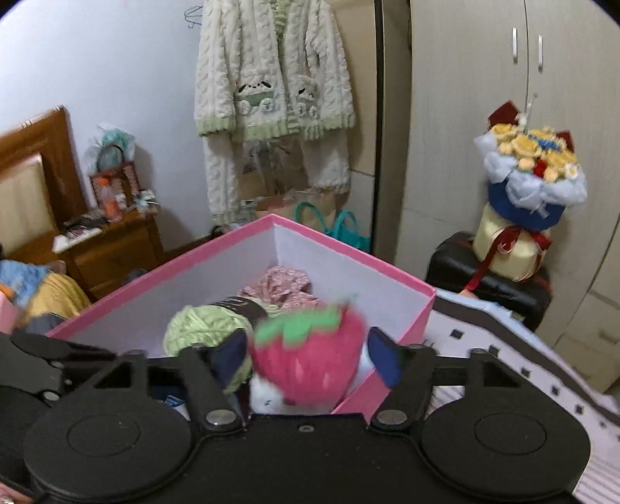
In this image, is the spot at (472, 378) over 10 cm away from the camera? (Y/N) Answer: N.
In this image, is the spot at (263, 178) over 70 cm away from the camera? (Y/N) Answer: Y.
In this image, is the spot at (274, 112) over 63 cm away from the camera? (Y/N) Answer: Y.
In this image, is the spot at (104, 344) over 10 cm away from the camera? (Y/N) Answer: Y.
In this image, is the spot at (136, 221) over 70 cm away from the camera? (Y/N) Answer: Y.
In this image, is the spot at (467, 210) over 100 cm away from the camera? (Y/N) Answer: N.
